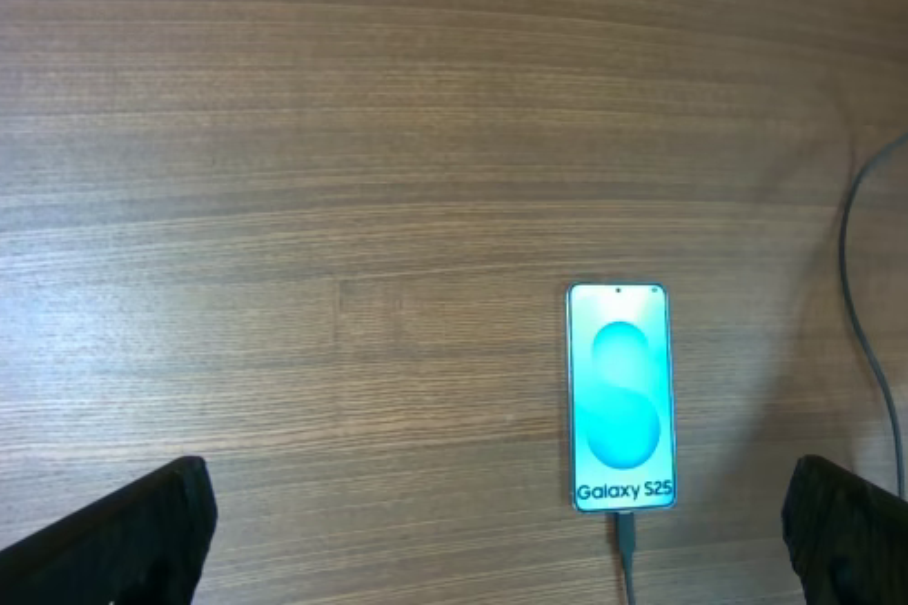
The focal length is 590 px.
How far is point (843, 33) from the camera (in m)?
0.48
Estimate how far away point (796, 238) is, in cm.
44.1
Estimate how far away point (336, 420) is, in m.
0.35
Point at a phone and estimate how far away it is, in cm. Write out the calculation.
Location: (621, 424)
Edges: (617, 286), (624, 509)
Apparent size = √((624 − 617)² + (509 − 286)²) = 223 px
True size ≈ 14.4 cm
Depth = focal length × true size ÷ apparent size = 590 × 14.4 ÷ 223 = 38.1 cm
